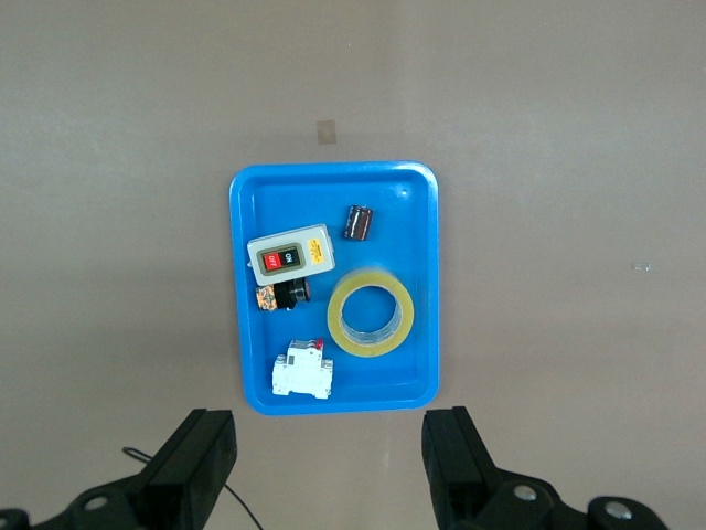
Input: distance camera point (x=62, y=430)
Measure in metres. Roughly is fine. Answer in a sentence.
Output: Looking through the camera, point (x=62, y=430) is about 0.60 m away.
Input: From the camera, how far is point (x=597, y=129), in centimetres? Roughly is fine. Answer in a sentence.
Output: The z-distance from the camera to point (x=597, y=129) is 57 cm.
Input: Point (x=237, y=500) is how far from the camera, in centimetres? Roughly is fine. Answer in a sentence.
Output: The z-distance from the camera to point (x=237, y=500) is 63 cm.
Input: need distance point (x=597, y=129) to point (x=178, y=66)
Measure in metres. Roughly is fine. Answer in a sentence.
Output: Going straight from point (x=597, y=129) to point (x=178, y=66) covers 0.55 m.
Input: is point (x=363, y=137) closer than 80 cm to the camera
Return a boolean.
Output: true
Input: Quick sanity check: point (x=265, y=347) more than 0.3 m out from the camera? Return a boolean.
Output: true
